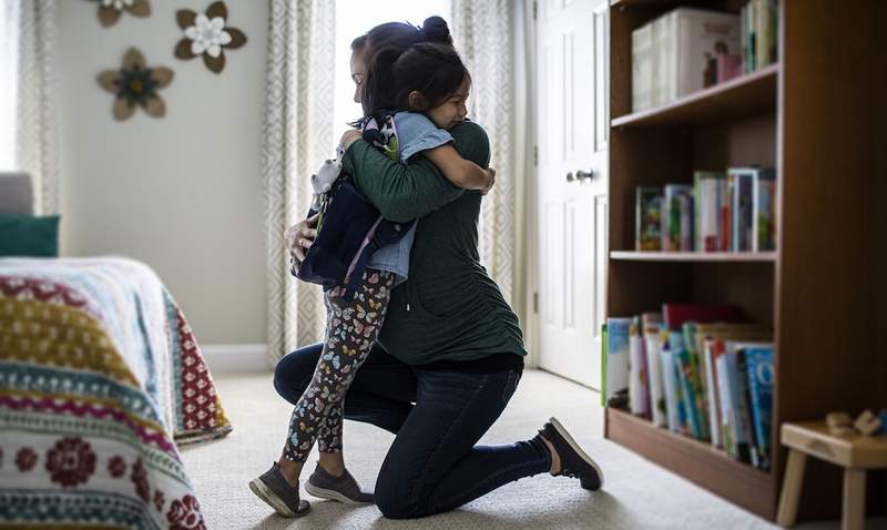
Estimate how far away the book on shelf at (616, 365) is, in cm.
192.5
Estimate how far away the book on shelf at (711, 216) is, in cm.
158.4
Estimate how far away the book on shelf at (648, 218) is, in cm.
182.9
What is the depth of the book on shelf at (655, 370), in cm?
177.9
